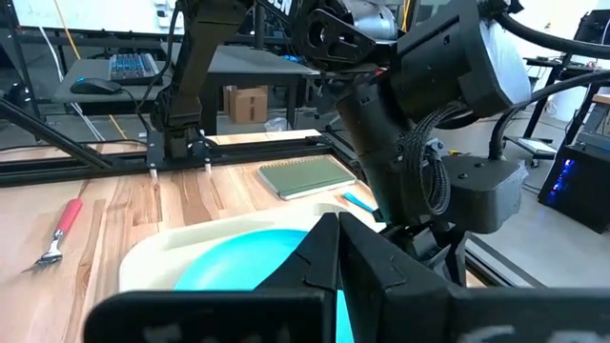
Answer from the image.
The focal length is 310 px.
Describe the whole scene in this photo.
A wooden worktable holds a cream tray with a bright blue item in it, a fork and a green notebook, with black robot arms reaching over it. Dark gripper jaws stick into the view from the bottom edge. Behind the table is a room with desks, computer equipment and a cardboard box on the floor.
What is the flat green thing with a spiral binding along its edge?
A notebook
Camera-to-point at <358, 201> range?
Approx. 62.7 cm.
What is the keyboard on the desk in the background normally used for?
It is used for typing text and commands into a computer.
